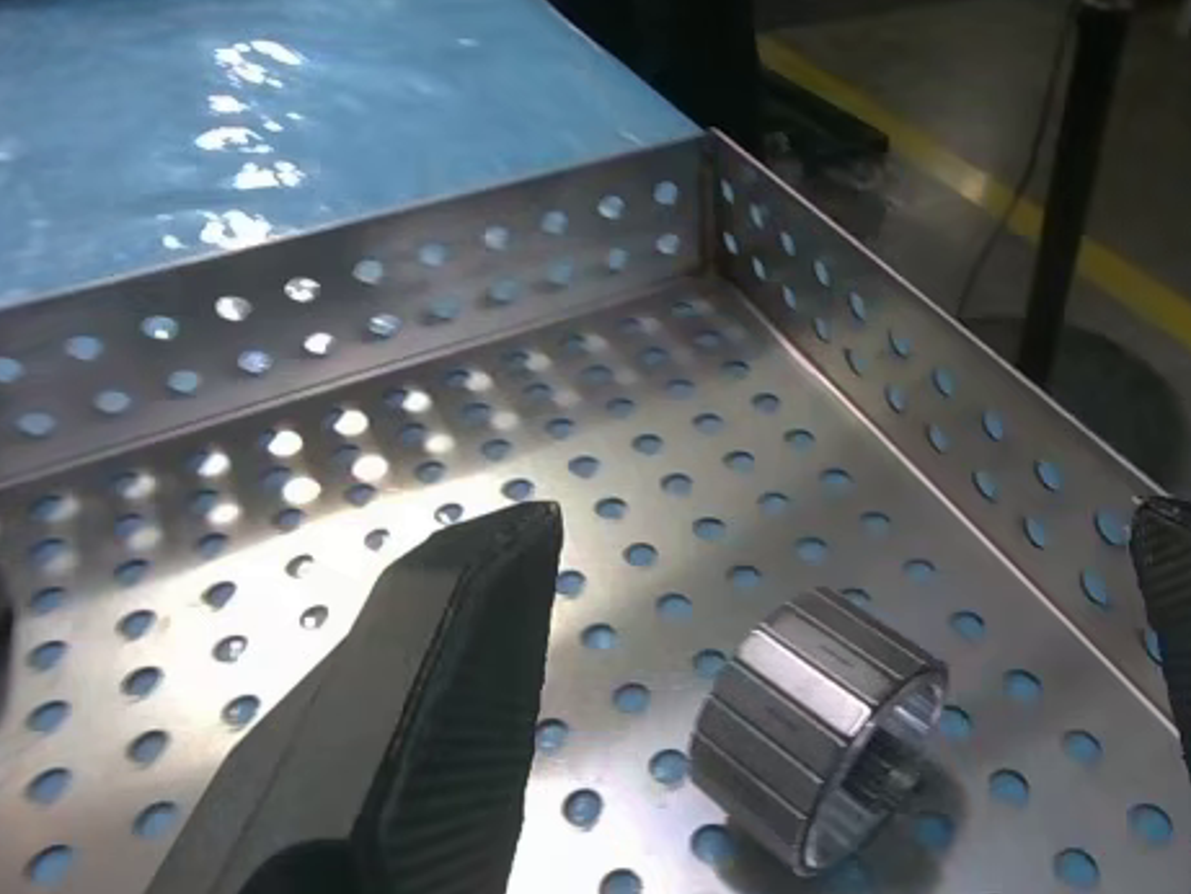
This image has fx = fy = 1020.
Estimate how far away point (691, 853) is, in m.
0.151
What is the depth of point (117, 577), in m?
0.195
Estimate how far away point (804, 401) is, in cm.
22.8
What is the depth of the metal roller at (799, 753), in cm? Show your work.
True span ~ 3.6 cm
Endpoints: (743, 829), (892, 630)
Apparent span = sqrt((892 - 743)**2 + (829 - 630)**2) = 249 px
Distance from the camera = focal length * true span / apparent span = 1020 * 3.6 / 249 = 14.7 cm
